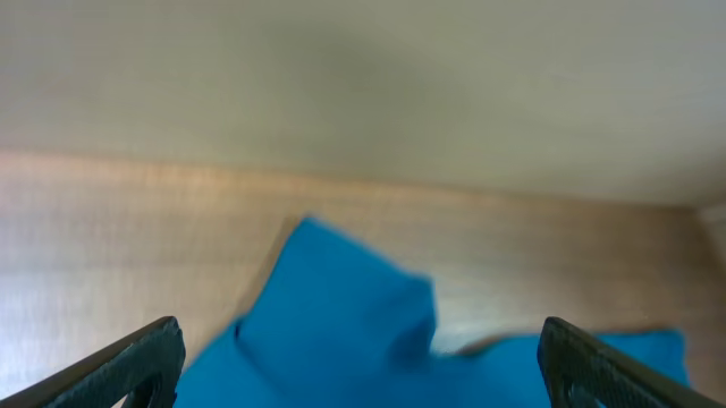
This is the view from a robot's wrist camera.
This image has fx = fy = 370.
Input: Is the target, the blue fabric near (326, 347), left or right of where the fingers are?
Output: left
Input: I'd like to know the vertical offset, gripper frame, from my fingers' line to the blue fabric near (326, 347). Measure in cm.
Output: down: 19.3
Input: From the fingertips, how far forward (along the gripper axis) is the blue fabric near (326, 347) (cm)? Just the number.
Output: 17.3
